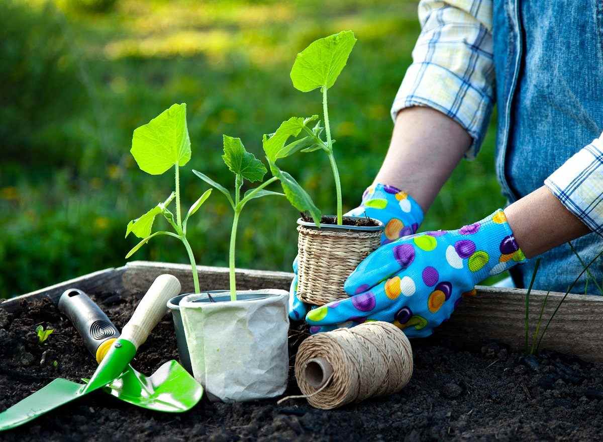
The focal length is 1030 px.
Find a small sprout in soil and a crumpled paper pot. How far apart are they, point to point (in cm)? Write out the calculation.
Small sprout in soil: at (323, 78), depth ≈ 103.7 cm
Crumpled paper pot: at (238, 343), depth ≈ 96.3 cm
Offset in the image plane ≈ 27.1 cm
Depth offset = 103.7 - 96.3 = 7.4 cm
Distance = √(offset in the image plane² + depth offset²) = √(27.1² + 7.4²) = 28.1 cm
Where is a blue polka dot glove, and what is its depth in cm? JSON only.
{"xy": [421, 278], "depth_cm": 106.4}
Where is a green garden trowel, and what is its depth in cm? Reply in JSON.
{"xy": [130, 380], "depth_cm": 100.3}
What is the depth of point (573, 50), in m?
1.255
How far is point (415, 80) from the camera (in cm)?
134.9
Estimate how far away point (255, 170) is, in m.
1.030
